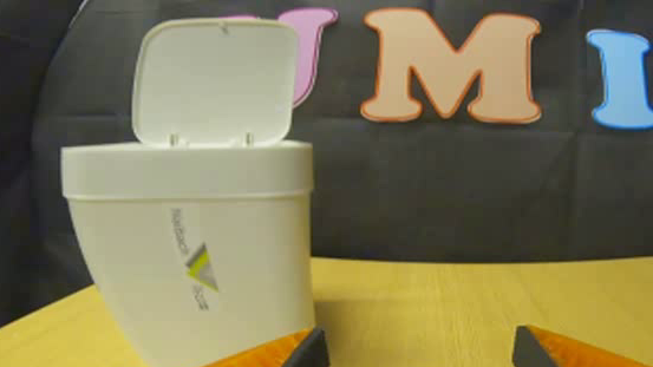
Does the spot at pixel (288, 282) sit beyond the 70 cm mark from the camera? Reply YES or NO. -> NO.
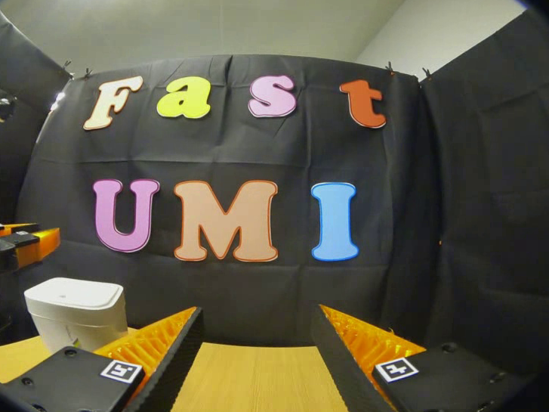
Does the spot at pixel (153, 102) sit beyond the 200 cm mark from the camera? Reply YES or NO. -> NO.
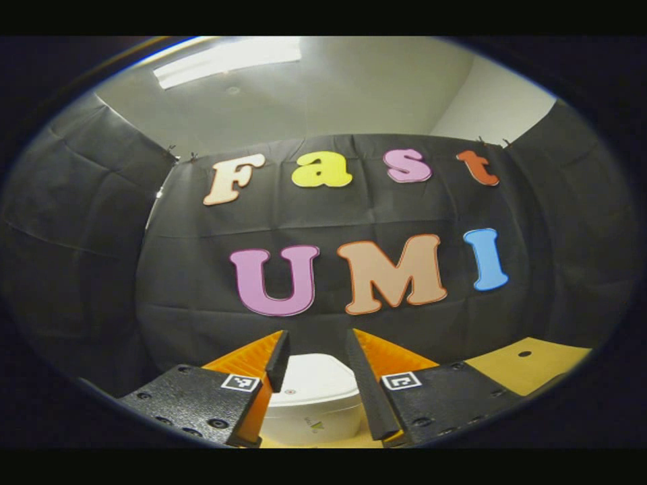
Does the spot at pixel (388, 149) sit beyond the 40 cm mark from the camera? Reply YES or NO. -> YES.
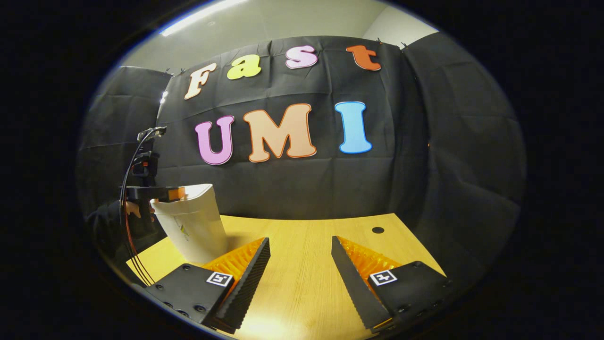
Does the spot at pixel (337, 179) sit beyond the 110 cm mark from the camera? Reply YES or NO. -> NO.
